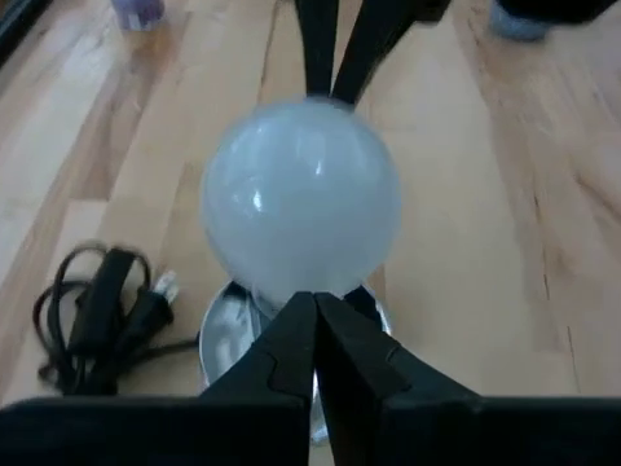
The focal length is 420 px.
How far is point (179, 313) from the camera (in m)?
0.24
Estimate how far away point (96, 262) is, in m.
0.26
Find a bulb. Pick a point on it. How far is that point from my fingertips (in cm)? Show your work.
Where the fingertips would meet: pixel (314, 310), depth ≈ 11.0 cm
Bulb: pixel (302, 196), depth ≈ 11.6 cm
Forward = object depth - fingertip depth = 11.6 - 11.0 = 0.6 cm
Right of the fingertips ≈ -0.3 cm
Down from the fingertips ≈ -3.0 cm
Distance = √(forward² + right² + down²) = √(0.6² + (-0.3)² + (-3.0)²) = 3.1 cm
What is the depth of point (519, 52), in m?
0.37
